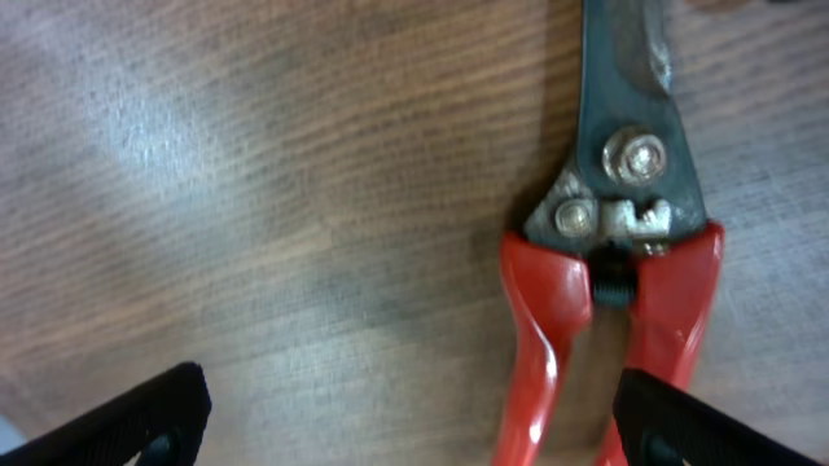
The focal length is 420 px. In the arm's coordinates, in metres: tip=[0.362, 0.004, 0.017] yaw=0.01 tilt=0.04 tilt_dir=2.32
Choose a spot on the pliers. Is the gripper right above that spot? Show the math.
Pliers: at (617, 247)
Going straight down, the gripper lands at: (413, 311)
Offset right in the image ≈ 0.048 m
Offset up in the image ≈ 0.028 m
Image right, in the arm's axes = (cos(yaw), sin(yaw)) = (cos(0.01), sin(0.01)) = (1.000, 0.010)
Image up, in the arm's axes = (-sin(yaw), cos(yaw)) = (-0.010, 1.000)
Move = offset right * image right + offset up * image up = 0.048 * (1.000, 0.010) + 0.028 * (-0.010, 1.000) = (0.048, 0.028) m
Target = tip + move = (0.362, 0.004) + (0.048, 0.028) = (0.410, 0.032) m
Distance to move = sqrt(0.048^2 + 0.028^2) = 0.056 m
Lined up (within 0.02 m)? 0.056 >= 0.02, so no
